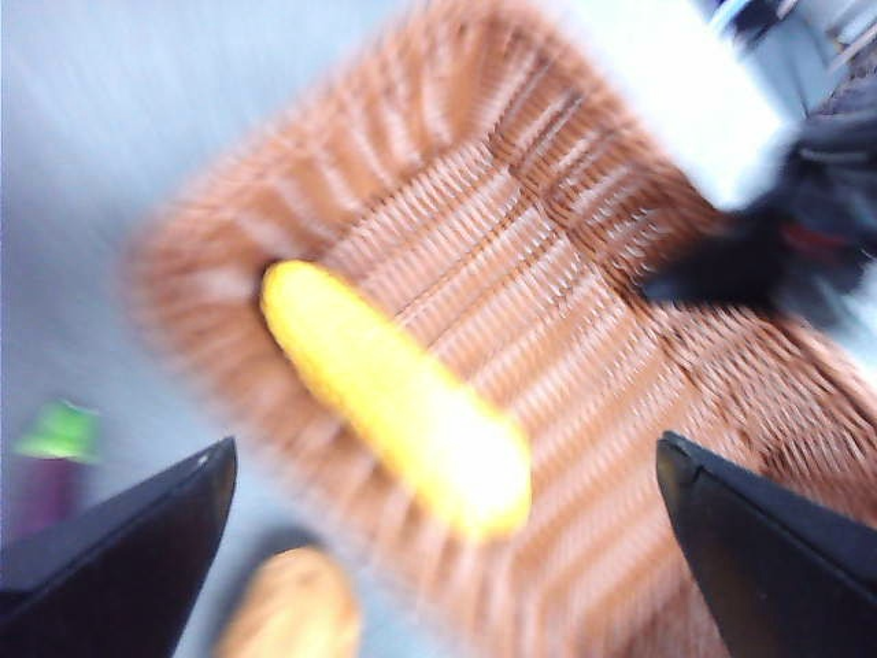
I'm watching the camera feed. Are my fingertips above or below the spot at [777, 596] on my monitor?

In the camera image, the fingertips are above the spot at [777, 596].

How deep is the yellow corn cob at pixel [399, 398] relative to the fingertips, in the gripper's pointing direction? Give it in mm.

138 mm ahead.

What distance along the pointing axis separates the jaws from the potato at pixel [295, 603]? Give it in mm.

103 mm from the fingertips.

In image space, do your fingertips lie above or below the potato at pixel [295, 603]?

The fingertips appear above the potato at pixel [295, 603] in the 2D image.

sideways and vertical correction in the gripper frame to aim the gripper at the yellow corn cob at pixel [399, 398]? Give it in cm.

Shift 2 cm to the left and 6 cm down.

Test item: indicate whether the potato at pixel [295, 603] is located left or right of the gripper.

Left, no doubt.

